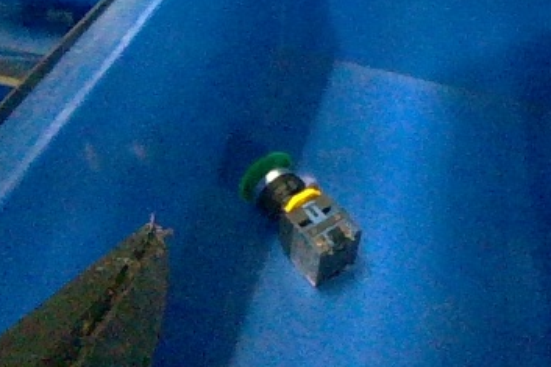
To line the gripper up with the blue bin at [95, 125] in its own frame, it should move 107 mm left and 45 mm down.
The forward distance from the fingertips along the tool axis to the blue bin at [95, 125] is 108 mm.
